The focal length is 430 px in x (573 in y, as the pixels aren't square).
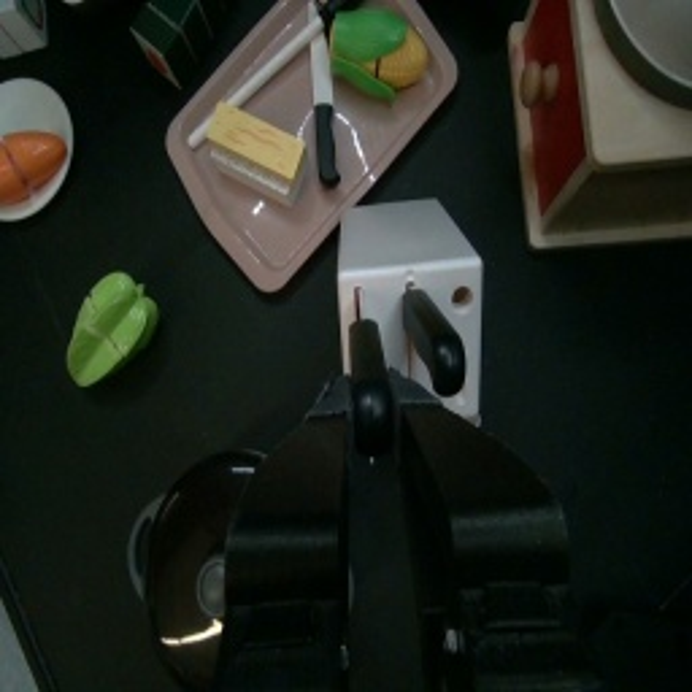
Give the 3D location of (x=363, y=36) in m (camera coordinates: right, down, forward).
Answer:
(0.012, -0.178, 0.325)

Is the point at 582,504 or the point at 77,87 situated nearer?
the point at 582,504

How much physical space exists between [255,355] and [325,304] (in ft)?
0.212

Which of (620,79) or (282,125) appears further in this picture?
(282,125)

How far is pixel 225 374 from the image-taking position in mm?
341

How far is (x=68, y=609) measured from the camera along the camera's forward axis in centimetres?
32.0

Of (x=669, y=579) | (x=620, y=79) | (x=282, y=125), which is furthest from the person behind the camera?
(x=282, y=125)

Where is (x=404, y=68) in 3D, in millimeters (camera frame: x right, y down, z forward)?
(44, -162, 333)

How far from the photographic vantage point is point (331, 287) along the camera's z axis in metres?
0.346

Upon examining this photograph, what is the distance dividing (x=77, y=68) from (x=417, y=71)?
12.53 inches

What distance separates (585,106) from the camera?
0.243m

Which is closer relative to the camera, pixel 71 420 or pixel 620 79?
pixel 620 79

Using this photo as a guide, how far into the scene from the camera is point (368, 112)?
1.160ft

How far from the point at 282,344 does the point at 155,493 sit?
0.132 meters

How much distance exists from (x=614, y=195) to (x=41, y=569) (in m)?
0.464

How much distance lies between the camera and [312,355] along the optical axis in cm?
33.9

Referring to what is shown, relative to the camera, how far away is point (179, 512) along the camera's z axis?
281mm

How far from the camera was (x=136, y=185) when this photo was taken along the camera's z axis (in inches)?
14.71

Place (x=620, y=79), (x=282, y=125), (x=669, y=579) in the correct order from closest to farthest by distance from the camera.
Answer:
1. (x=620, y=79)
2. (x=669, y=579)
3. (x=282, y=125)

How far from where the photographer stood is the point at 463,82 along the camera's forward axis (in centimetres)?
36.0

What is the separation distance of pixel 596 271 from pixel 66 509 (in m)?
0.439

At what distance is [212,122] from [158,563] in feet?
0.812

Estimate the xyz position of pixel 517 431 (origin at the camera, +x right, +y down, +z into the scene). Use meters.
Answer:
(0.125, 0.048, 0.313)
